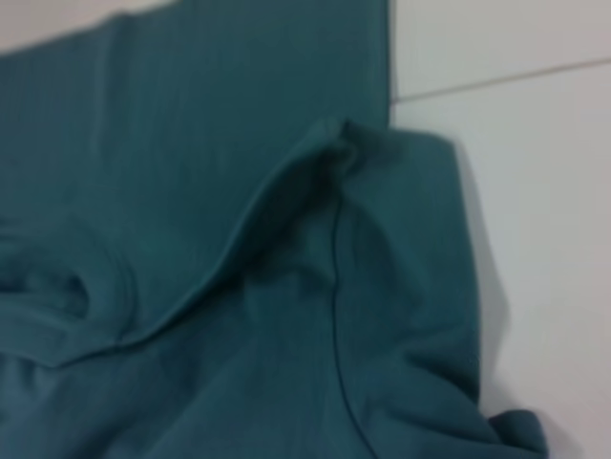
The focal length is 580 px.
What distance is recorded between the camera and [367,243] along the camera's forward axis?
0.991 ft

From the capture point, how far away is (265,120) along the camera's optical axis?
37.3 cm

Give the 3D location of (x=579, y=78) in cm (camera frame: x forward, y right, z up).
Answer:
(31.2, 14.3, 8.1)

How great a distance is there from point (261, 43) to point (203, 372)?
0.239 meters

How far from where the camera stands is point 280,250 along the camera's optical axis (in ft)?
1.036

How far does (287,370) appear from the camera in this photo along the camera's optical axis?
278mm

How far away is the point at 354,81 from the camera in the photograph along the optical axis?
36.5cm

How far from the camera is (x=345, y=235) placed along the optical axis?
1.011ft

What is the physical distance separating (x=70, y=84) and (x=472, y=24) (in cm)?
31.0

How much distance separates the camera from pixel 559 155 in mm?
293

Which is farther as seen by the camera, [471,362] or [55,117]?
[55,117]

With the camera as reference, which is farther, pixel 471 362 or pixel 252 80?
pixel 252 80

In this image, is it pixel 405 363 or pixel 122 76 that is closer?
pixel 405 363

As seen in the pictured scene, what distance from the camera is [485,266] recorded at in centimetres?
27.5

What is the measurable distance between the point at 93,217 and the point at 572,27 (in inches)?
12.31

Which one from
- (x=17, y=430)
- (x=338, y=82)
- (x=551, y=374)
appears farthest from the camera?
(x=338, y=82)

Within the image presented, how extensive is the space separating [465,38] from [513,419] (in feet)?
0.744

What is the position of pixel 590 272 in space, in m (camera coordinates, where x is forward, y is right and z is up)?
(0.258, 0.123, -0.018)

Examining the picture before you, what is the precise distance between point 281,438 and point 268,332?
0.173 ft

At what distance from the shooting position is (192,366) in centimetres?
29.7

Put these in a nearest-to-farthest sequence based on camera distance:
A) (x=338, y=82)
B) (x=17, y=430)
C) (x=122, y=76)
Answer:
(x=17, y=430)
(x=338, y=82)
(x=122, y=76)

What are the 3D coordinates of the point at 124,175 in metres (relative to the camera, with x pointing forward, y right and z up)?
(0.390, -0.126, 0.037)

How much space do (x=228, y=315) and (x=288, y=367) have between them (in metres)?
0.048
